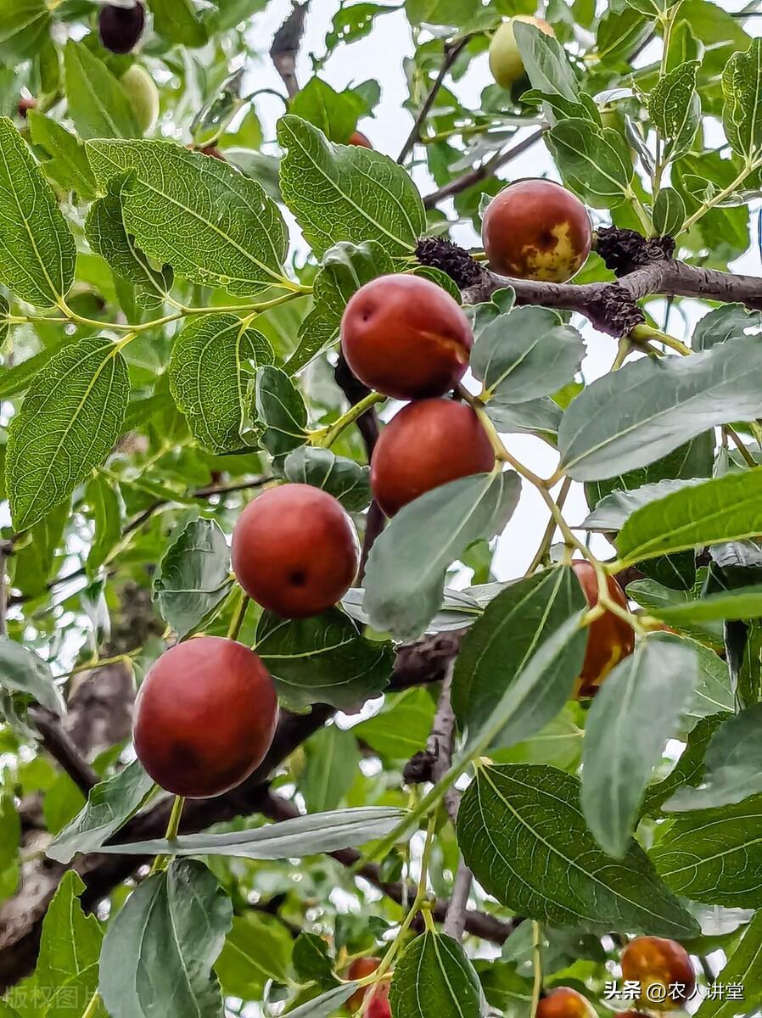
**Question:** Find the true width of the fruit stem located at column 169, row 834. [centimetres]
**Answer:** 0.2 cm

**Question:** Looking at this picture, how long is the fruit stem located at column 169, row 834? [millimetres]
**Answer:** 18 mm

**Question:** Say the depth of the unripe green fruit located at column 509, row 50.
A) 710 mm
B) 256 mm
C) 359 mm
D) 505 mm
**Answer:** D) 505 mm

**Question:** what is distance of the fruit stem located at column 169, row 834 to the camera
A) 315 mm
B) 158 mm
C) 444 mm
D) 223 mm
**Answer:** A) 315 mm

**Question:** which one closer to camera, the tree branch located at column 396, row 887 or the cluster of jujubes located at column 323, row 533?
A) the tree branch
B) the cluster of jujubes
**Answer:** B) the cluster of jujubes

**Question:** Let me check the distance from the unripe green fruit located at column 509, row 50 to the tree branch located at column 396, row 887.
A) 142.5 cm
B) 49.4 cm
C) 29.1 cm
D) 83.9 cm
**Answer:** C) 29.1 cm

